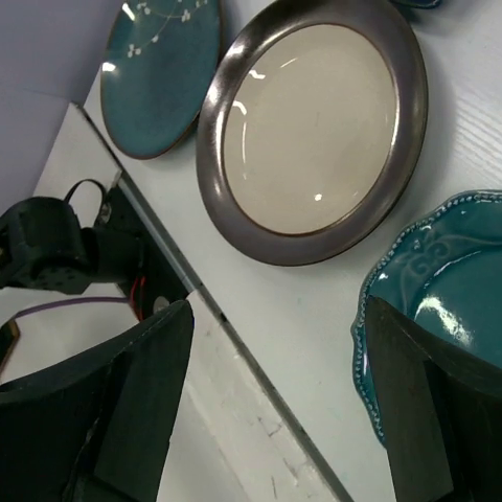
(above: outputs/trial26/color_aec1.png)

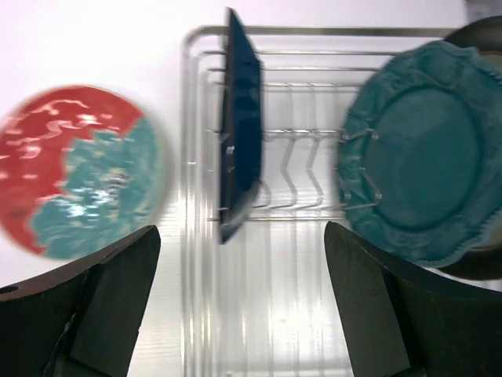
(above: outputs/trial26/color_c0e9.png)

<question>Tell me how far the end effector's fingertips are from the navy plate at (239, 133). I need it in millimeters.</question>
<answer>About 105 millimeters</answer>
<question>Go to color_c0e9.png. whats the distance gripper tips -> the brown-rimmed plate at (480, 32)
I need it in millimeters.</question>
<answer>About 259 millimeters</answer>
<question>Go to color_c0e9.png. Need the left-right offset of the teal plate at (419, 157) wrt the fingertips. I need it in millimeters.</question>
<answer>Right by 161 millimeters</answer>
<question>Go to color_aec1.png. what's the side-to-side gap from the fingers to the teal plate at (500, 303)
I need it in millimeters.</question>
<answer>Right by 134 millimeters</answer>
